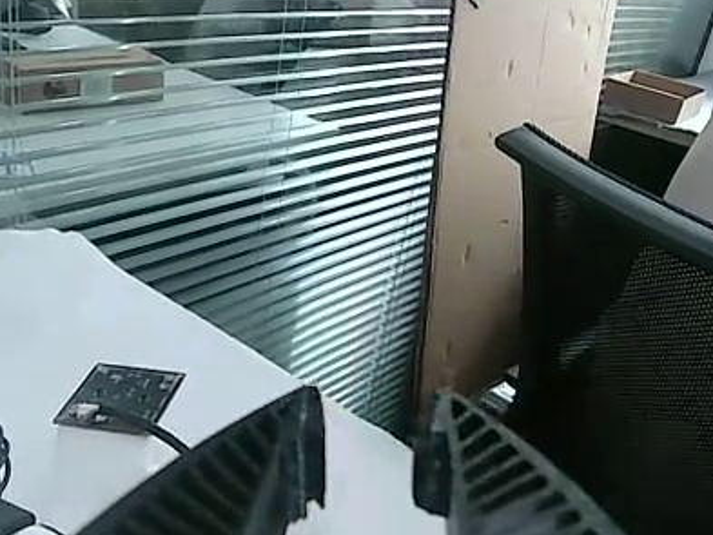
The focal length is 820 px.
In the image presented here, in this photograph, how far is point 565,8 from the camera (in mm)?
1165

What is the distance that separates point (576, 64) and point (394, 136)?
35.3 centimetres

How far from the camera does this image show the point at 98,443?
29.9 cm

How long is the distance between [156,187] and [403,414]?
0.61 m

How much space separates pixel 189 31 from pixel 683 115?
92.1cm

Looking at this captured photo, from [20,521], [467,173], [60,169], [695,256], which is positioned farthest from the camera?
[467,173]

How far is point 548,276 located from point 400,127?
49.3cm

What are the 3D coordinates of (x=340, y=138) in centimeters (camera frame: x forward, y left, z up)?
(100.2, 2.0, 15.8)

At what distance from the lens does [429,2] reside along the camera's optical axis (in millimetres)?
1021

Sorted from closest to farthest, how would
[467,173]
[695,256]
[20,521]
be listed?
[20,521]
[695,256]
[467,173]

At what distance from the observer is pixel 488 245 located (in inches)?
47.60

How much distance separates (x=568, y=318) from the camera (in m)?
0.63

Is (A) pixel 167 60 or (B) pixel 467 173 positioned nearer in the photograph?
(A) pixel 167 60

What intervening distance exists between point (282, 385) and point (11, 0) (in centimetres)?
38.1

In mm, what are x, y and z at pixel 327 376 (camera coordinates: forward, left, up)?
(1163, 41, -155)

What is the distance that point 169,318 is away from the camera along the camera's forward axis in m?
0.63

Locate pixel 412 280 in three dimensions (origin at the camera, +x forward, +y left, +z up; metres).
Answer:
(1.207, -0.083, -0.019)

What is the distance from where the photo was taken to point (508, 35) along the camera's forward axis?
3.554 ft

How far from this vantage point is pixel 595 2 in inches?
47.96

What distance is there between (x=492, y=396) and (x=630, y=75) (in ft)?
2.99

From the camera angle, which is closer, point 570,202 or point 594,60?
point 570,202

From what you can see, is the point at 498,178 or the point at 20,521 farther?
the point at 498,178

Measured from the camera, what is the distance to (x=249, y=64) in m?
0.86
